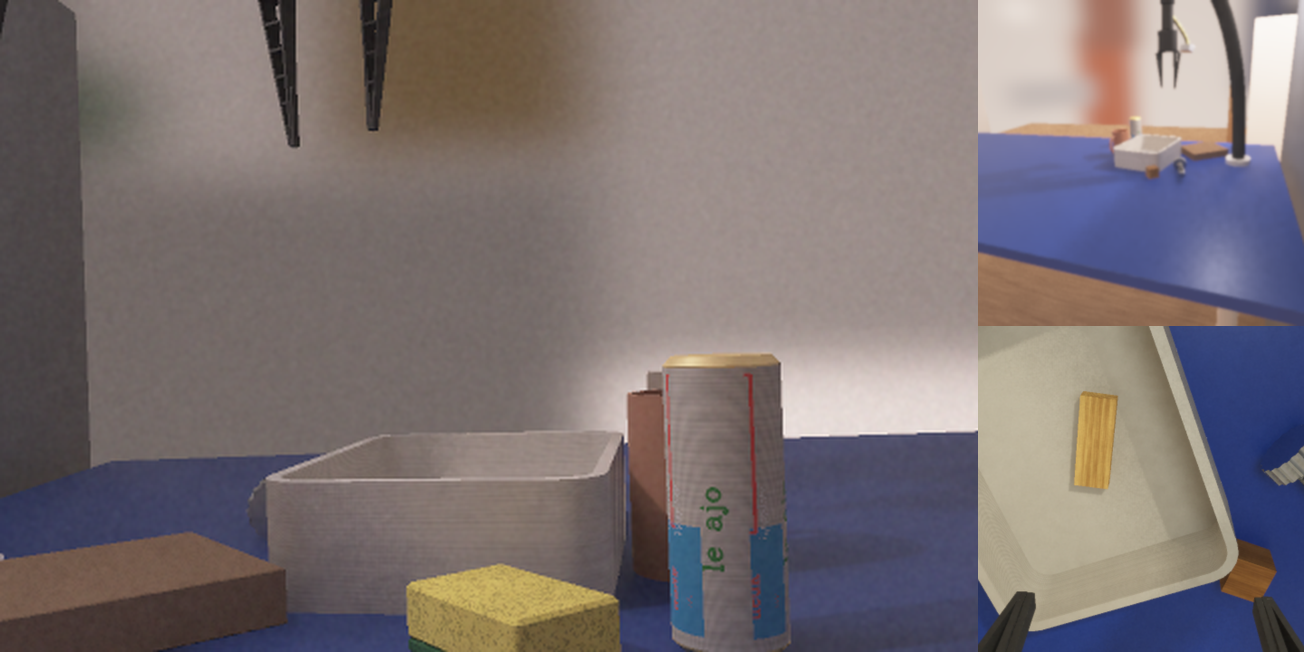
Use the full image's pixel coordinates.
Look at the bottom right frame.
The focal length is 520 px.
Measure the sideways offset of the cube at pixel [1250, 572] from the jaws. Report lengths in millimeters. Right: 81 millimeters.
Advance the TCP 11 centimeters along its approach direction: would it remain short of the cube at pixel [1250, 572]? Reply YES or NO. YES.
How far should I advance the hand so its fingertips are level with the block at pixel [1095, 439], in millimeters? About 260 millimeters.
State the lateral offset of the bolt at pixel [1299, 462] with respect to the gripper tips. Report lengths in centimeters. Right: 10.7 centimeters.
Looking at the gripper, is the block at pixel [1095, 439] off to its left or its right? Left.
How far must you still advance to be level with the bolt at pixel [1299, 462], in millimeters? About 225 millimeters.
